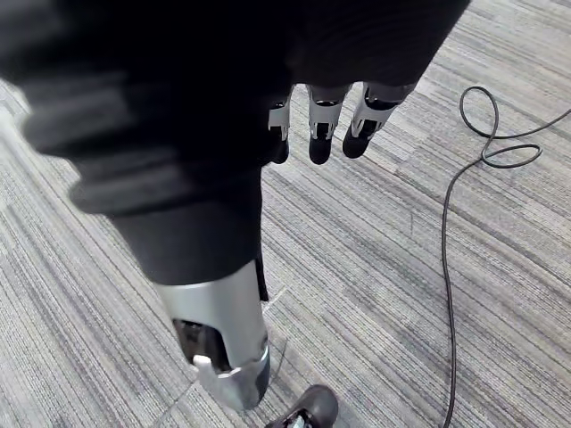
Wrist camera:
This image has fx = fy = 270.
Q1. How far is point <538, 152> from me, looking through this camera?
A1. 551 mm from the camera.

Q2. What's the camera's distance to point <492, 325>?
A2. It's roughly 435 mm from the lens.

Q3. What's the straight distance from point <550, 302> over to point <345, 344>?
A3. I get 343 mm.

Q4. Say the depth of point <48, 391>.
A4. Roughly 457 mm.

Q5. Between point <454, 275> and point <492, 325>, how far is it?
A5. They're about 91 mm apart.

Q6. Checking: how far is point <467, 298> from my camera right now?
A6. Around 458 mm.

